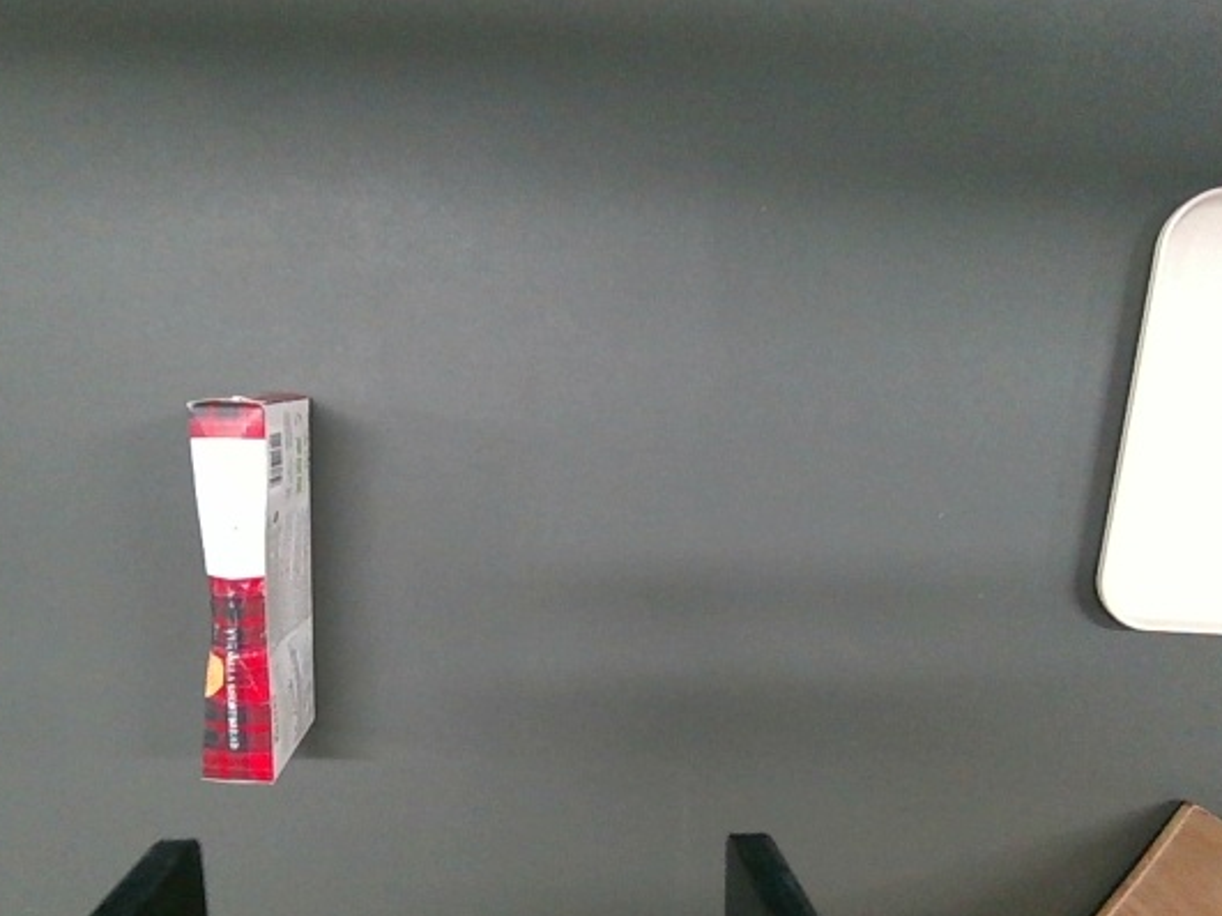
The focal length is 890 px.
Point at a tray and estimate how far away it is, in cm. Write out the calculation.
Location: (1190, 410)
Endpoints: (1173, 215), (1173, 631)
Apparent size = 631 − 215 = 416 px
Real size ≈ 24.7 cm
Distance from the camera = focal length × real size / apparent size = 890 × 24.7 / 416 = 52.8 cm
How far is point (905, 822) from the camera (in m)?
0.581
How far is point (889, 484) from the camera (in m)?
0.536
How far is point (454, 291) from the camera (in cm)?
51.4
